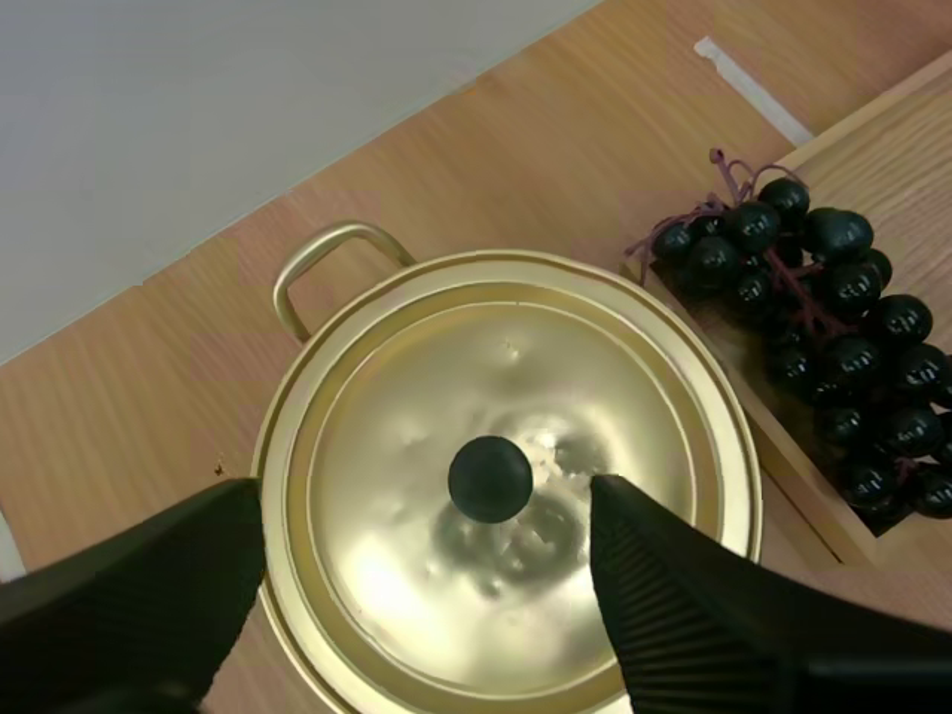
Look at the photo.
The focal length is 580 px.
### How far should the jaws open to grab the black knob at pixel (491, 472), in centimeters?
about 2.4 centimeters

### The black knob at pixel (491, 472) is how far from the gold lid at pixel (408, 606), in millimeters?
about 58 millimeters

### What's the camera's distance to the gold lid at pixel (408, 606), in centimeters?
about 18.5 centimeters

